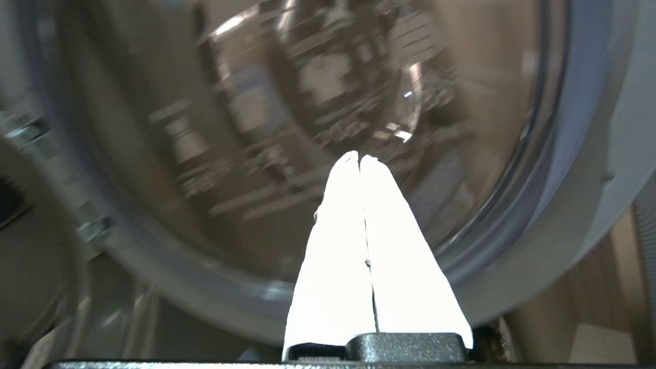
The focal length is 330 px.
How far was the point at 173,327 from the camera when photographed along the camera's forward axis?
0.426 meters

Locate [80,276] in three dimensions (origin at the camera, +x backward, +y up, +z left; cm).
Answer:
(-37.6, -10.1, 27.7)

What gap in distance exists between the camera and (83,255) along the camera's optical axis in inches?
14.84

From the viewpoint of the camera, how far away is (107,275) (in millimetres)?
391

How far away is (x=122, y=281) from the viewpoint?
400mm

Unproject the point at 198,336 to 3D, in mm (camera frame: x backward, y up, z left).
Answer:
(-444, -199, 170)

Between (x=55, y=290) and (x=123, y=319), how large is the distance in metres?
0.077

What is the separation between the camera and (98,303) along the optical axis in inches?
15.13

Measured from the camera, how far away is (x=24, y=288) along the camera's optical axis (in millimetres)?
346

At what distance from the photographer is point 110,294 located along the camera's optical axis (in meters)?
0.392

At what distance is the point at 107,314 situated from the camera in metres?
0.387

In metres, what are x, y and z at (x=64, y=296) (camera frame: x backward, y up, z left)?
(-0.368, -0.121, 0.288)

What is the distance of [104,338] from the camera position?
383 millimetres
